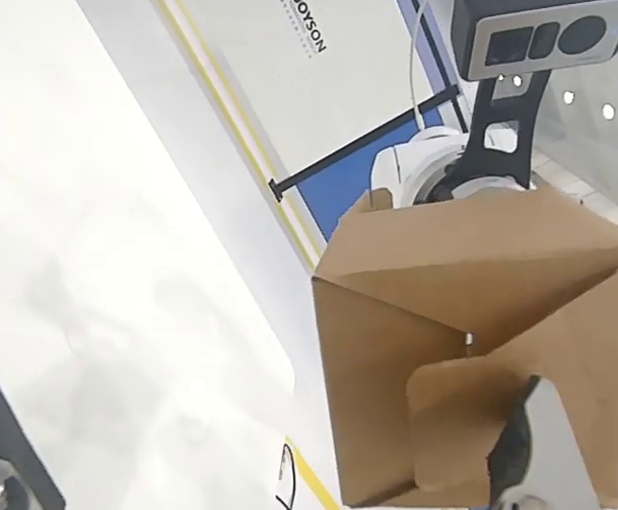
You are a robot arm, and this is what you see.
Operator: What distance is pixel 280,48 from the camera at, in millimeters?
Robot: Around 2936 millimeters.
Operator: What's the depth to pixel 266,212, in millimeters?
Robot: Around 2952 millimeters.
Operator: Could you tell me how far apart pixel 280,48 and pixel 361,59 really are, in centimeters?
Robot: Around 45.3 centimeters.
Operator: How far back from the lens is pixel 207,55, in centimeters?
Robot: Around 300.7 centimeters.
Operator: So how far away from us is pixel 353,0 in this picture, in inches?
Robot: Around 110.7 inches.
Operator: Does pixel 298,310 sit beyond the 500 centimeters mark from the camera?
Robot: No.
